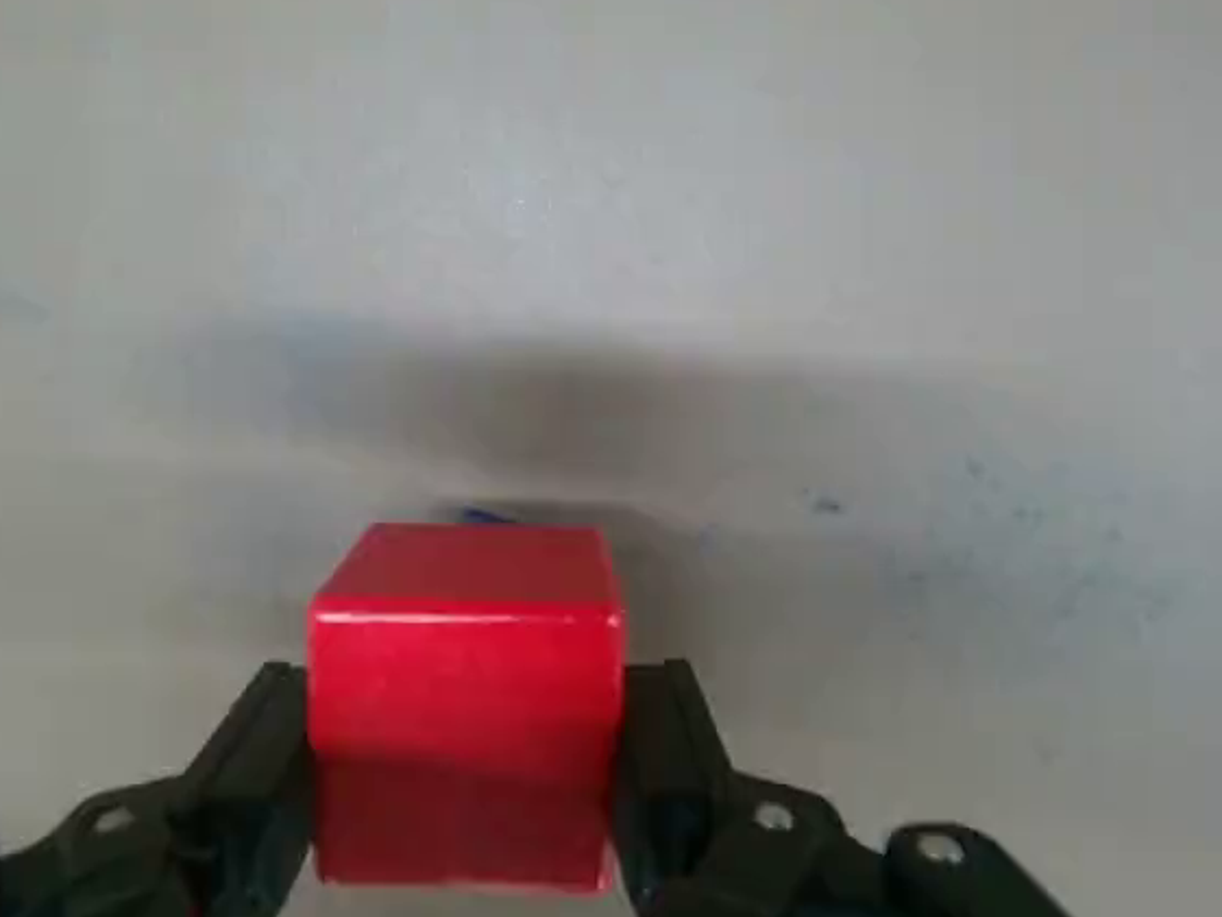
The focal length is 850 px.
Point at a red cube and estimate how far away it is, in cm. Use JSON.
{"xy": [465, 698], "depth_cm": 12.1}
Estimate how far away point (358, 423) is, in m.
0.228
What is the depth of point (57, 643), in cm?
24.1
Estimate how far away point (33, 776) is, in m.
0.248
